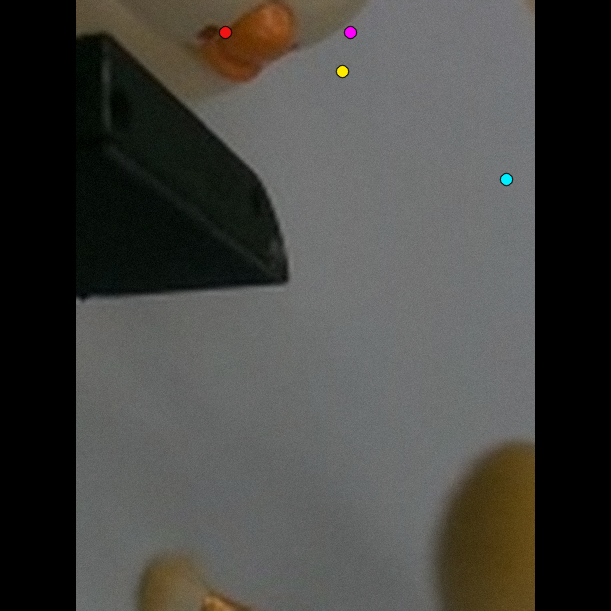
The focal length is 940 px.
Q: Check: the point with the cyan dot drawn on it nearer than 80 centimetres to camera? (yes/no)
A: Yes.
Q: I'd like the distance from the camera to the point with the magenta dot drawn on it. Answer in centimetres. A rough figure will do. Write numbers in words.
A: Thirty-eight centimetres.
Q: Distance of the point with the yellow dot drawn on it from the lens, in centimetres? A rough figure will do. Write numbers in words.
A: Thirty-seven centimetres.
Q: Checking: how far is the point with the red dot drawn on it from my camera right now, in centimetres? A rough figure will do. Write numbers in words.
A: Twenty-two centimetres.
